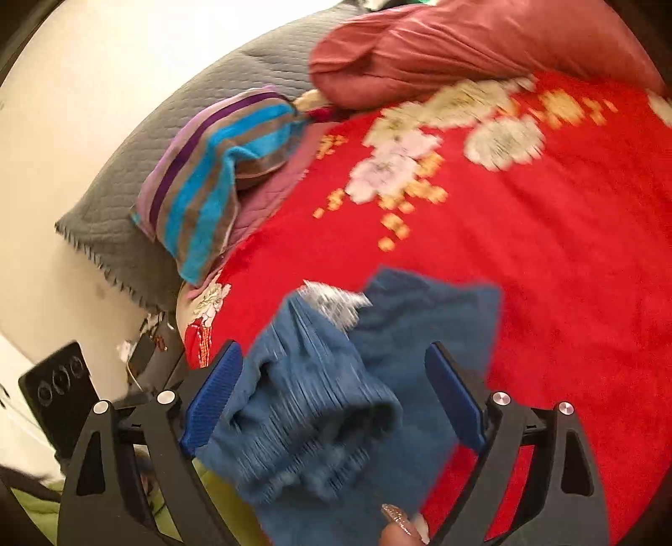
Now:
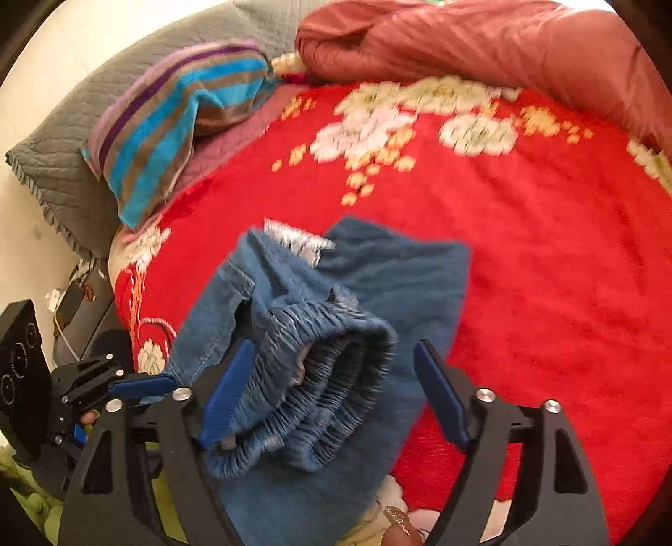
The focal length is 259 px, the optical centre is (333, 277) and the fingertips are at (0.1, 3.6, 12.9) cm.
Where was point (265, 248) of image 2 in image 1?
[296, 312]
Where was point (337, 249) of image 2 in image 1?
[373, 304]
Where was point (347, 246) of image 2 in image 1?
[383, 299]
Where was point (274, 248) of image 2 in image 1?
[303, 311]
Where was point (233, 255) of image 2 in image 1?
[275, 316]
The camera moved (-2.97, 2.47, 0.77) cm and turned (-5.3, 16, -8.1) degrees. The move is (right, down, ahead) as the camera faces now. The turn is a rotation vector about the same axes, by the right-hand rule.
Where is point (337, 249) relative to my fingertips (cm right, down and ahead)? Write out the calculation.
In image 1: (373, 304)
Lens distortion: small
With the camera's turn undone = (373, 304) rotated by (5.3, -16, 8.1) degrees = (298, 280)
Disparity in x = 298 - 337 = -39 px
Pixels from centre = 298 - 333 = -35 px
Depth = (focal length · move right - pixels from centre · move ahead) / disparity = (259 · (-2.97) - (-35) · 0.77) / (-39) = (-769.23 - (-26.95)) / (-39) = -742.28 / (-39) = 19.0 cm
Right of the camera = (x - centre x) · depth / focal length = (337 - 333) · 19.0 / 259 = 0.3 cm
Down from the camera = (y - centre y) · depth / focal length = (249 - 277) · 19.0 / 259 = -2.1 cm
From the fingertips = (right, down, depth) - fingertips = (0.3, -2.1, 19.0) - (0.1, 3.6, 12.9) = (0.2, -5.7, 6.1) cm
Between the fingers? no
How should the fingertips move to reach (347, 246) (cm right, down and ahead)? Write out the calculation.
In image 1: (383, 299)
Lens distortion: small
With the camera's turn undone = (383, 299) rotated by (5.3, -16, 8.1) degrees = (308, 276)
Disparity in x = 308 - 347 = -39 px
Pixels from centre = 308 - 333 = -25 px
Depth = (focal length · move right - pixels from centre · move ahead) / disparity = (259 · (-2.97) - (-25) · 0.77) / (-39) = (-769.23 - (-19.25)) / (-39) = -749.98 / (-39) = 19.2 cm
Right of the camera = (x - centre x) · depth / focal length = (347 - 333) · 19.2 / 259 = 1.0 cm
Down from the camera = (y - centre y) · depth / focal length = (246 - 277) · 19.2 / 259 = -2.3 cm
From the fingertips = (right, down, depth) - fingertips = (1.0, -2.3, 19.2) - (0.1, 3.6, 12.9) = (0.9, -5.9, 6.3) cm
Between the fingers? no
